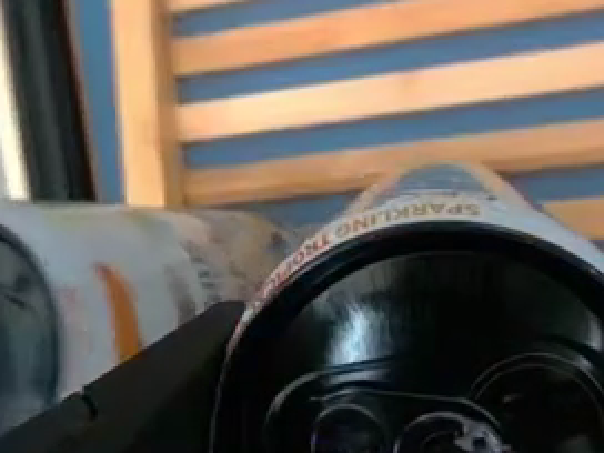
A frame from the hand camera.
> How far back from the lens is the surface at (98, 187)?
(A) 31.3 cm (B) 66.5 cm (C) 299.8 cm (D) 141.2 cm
(A)
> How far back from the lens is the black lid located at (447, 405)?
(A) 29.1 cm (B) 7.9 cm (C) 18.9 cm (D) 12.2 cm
(B)
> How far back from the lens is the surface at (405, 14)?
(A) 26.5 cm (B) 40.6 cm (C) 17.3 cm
(A)
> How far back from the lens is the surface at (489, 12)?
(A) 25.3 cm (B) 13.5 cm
(A)
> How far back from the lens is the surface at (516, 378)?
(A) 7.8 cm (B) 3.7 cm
(A)
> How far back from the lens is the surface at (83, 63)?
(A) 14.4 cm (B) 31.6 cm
(B)
